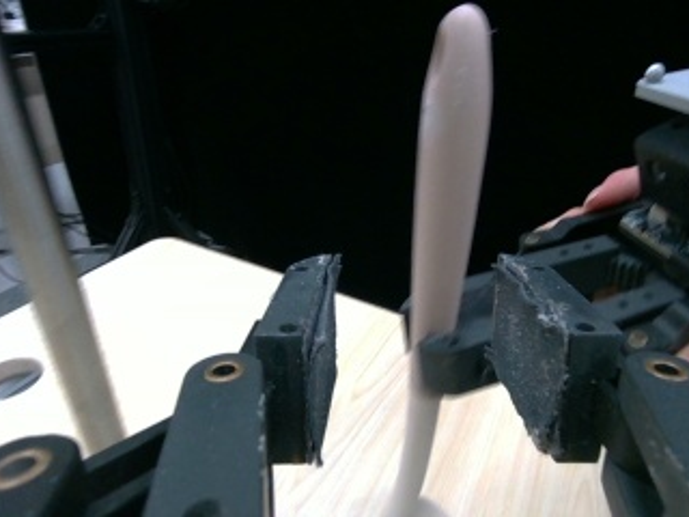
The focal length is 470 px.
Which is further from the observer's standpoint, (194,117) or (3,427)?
(194,117)

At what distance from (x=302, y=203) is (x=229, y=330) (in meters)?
0.874

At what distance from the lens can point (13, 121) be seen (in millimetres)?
144

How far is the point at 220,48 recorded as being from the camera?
1210 millimetres

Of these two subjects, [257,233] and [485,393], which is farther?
[257,233]

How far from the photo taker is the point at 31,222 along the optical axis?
162 millimetres

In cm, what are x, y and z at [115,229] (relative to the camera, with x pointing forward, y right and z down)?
(160.6, -75.6, -9.7)

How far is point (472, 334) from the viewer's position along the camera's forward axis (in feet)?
0.505

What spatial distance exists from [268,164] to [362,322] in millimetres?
914

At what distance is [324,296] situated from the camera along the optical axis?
0.090 m

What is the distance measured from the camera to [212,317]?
0.495 meters

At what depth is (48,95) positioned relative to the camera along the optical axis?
1387mm

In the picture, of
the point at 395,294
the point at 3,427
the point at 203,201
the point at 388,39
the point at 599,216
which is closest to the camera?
the point at 599,216

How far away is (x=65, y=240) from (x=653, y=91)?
0.712ft

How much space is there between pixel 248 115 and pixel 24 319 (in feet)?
2.981

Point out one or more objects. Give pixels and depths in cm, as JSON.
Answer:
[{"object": "spoon handle", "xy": [444, 238], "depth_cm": 14.2}]

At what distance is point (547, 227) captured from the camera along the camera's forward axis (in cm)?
19.9

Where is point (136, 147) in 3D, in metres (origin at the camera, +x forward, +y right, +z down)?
(1.350, -0.577, -0.311)
